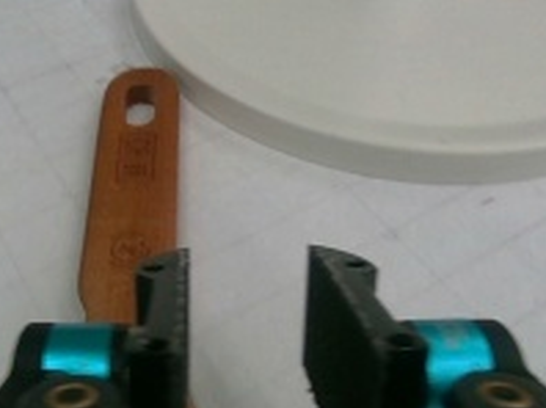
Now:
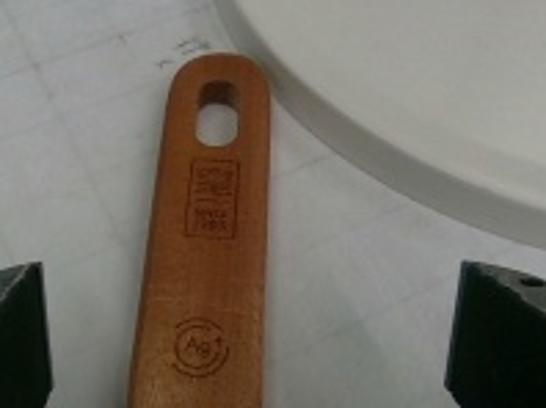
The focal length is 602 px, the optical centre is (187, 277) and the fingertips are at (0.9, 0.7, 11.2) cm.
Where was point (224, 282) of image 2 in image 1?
[146, 207]
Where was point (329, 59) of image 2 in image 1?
[220, 63]
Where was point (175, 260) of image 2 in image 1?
[110, 198]
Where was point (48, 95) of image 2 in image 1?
[14, 108]
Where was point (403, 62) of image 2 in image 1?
[275, 61]
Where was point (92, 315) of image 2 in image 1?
[51, 246]
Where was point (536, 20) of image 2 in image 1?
[375, 28]
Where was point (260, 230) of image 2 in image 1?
[172, 176]
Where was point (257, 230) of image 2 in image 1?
[170, 175]
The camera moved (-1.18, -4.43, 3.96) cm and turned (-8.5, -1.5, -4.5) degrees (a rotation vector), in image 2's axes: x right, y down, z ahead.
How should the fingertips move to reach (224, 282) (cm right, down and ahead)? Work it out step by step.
Match in image 1: (146, 207)
Lens distortion: small
Corrected for the turn = (146, 207) rotated by (8.5, 1.5, 4.5) degrees = (170, 112)
Disparity in y = 112 − 282 = -170 px
Pixels from centre = 112 − 277 = -165 px
Depth = (focal length × move down − pixels from centre × move ahead) / disparity = (602 × (-4.43) − (-165) × 3.96) / (-170) = (-2666.86 − (-653.4)) / (-170) = -2013.46 / (-170) = 11.8 cm
Right of the camera = (x − centre x) × depth / focal length = (224 − 187) × 11.8 / 602 = 0.7 cm
Down from the camera = (y − centre y) × depth / focal length = (282 − 277) × 11.8 / 602 = 0.1 cm
Offset = (right, down, depth) − fingertips = (0.7, 0.1, 11.8) − (0.9, 0.7, 11.2) = (-0.2, -0.6, 0.6) cm
Between the fingers? maybe
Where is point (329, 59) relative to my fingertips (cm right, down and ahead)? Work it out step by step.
Match in image 1: (220, 63)
Lens distortion: small
Corrected for the turn = (220, 63) rotated by (8.5, 1.5, 4.5) degrees = (260, -40)
Disparity in y = -40 − 59 = -99 px
Pixels from centre = -40 − 277 = -317 px
Depth = (focal length × move down − pixels from centre × move ahead) / disparity = (602 × (-4.43) − (-317) × 3.96) / (-99) = (-2666.86 − (-1255.32)) / (-99) = -1411.54 / (-99) = 14.3 cm
Right of the camera = (x − centre x) × depth / focal length = (329 − 187) × 14.3 / 602 = 3.4 cm
Down from the camera = (y − centre y) × depth / focal length = (59 − 277) × 14.3 / 602 = -5.2 cm
Offset = (right, down, depth) − fingertips = (3.4, -5.2, 14.3) − (0.9, 0.7, 11.2) = (2.5, -5.9, 3.1) cm
Between the fingers? no
